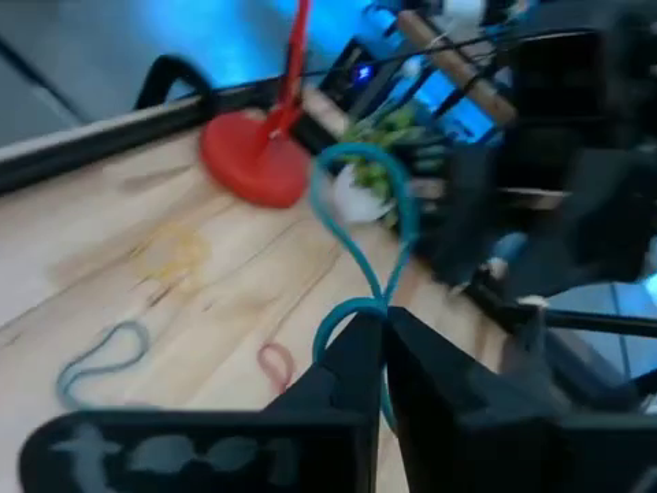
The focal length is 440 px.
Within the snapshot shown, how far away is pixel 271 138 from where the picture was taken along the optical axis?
0.55 metres

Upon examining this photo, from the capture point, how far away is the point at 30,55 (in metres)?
1.74

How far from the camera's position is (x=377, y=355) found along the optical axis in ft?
0.26

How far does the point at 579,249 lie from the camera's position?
180mm

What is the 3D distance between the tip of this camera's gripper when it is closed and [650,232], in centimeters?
14.1

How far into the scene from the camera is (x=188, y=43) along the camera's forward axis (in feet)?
7.97

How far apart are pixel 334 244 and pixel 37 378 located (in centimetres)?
35.8

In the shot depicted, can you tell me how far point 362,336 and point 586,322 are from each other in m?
0.66

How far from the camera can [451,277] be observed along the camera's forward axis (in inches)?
7.25

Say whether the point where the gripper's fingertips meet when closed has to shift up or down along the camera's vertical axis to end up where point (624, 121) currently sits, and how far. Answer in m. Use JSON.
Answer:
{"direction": "up", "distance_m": 0.078}

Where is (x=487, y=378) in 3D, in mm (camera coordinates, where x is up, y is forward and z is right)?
(-21, 68, 25)

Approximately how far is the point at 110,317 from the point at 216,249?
0.434 feet

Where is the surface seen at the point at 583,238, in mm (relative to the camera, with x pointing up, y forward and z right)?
(3, 180, 107)

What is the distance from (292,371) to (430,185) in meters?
0.25

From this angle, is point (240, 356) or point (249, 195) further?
point (249, 195)

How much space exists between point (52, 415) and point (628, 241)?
35.2 cm

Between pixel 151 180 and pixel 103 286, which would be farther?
pixel 151 180

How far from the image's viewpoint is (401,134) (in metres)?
0.54

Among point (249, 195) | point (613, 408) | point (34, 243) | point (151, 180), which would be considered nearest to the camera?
point (34, 243)

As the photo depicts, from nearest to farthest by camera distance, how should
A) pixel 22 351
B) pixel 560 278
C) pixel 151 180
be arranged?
1. pixel 560 278
2. pixel 22 351
3. pixel 151 180

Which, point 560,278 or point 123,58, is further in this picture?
point 123,58

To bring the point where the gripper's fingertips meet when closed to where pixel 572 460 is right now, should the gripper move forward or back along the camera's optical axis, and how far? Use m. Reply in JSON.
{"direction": "back", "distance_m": 0.074}

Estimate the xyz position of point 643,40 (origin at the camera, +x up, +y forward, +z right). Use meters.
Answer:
(0.098, 0.203, 0.150)

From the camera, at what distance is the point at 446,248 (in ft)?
0.59

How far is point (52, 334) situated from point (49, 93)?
1.69m

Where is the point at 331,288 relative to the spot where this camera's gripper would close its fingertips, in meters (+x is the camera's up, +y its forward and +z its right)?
(-0.029, 0.419, -0.010)

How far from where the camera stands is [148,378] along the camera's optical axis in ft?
1.15
